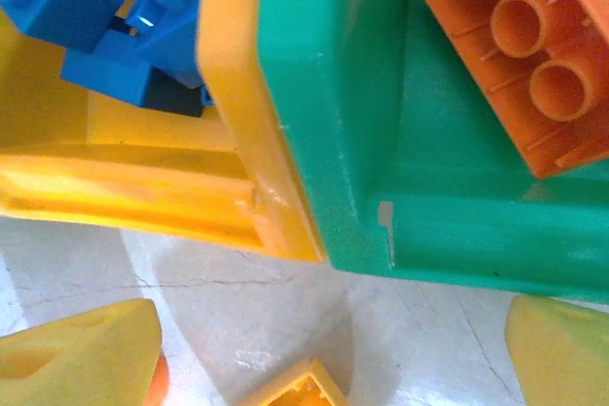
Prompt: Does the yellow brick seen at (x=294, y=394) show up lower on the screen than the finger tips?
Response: yes

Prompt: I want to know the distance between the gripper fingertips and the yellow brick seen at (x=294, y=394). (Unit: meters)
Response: approx. 0.045 meters

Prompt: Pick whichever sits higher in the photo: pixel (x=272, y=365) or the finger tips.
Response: the finger tips

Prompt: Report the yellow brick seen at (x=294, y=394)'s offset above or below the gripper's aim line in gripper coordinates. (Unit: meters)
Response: down by 0.042 meters

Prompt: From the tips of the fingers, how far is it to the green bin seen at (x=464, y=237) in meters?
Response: approx. 0.036 meters

